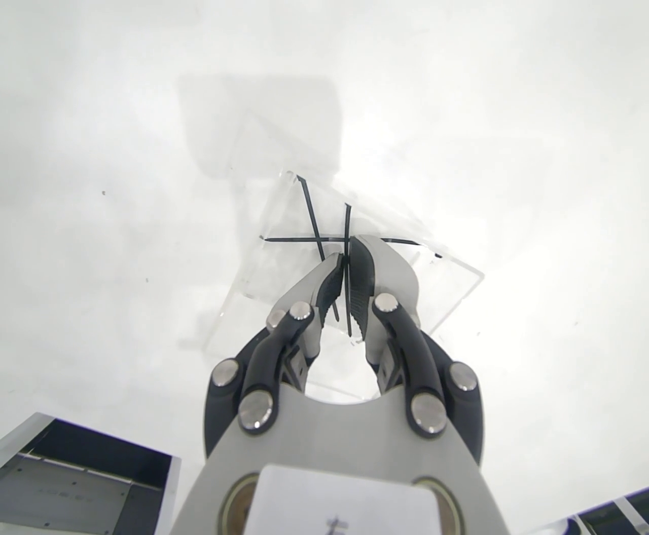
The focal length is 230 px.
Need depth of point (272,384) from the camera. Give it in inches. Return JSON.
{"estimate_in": 2.4}
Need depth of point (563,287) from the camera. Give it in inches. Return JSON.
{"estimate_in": 6.1}
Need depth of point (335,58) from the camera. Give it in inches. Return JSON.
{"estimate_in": 3.8}
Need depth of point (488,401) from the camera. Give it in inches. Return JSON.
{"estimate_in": 8.1}
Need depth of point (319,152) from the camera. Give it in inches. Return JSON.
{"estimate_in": 4.4}
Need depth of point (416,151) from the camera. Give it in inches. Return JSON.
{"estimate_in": 4.5}
